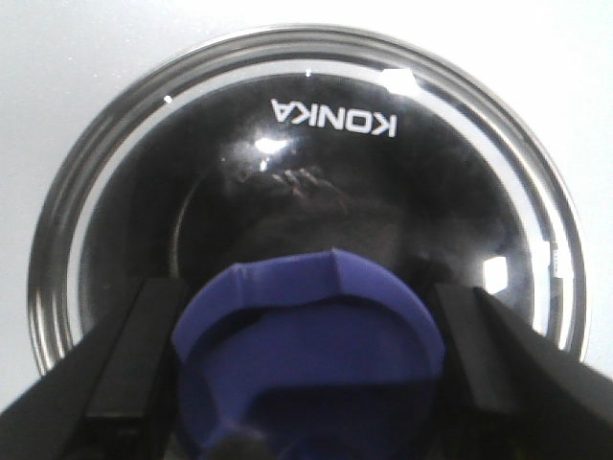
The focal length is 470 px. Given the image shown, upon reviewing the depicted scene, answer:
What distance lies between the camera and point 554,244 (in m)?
0.186

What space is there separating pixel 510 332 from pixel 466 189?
0.108 m

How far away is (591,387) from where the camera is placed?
2.84 inches

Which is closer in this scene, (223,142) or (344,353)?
(344,353)

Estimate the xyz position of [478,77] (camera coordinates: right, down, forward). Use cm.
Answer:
(9.0, -7.0, 25.0)

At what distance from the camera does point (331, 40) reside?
0.187 m

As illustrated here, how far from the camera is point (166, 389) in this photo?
0.280ft

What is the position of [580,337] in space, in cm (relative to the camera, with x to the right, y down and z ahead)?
(10.9, 5.2, 19.0)

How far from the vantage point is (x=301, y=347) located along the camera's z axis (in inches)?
3.52

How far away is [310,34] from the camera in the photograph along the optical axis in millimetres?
188

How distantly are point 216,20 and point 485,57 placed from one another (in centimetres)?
14.3

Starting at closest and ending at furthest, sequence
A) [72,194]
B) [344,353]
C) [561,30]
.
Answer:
[344,353]
[72,194]
[561,30]

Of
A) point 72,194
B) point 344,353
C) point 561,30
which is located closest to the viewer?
point 344,353

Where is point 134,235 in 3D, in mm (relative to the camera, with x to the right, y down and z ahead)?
(-68, 10, 186)

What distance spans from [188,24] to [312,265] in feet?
0.672

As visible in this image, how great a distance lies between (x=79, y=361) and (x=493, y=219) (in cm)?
15.7

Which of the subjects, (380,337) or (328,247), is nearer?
(380,337)

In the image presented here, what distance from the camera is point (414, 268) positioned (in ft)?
0.628

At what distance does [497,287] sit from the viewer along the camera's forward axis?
185 mm

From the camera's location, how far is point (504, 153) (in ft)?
0.613

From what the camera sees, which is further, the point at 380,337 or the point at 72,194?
the point at 72,194

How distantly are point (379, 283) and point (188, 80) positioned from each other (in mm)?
130

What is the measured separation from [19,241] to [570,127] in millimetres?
308
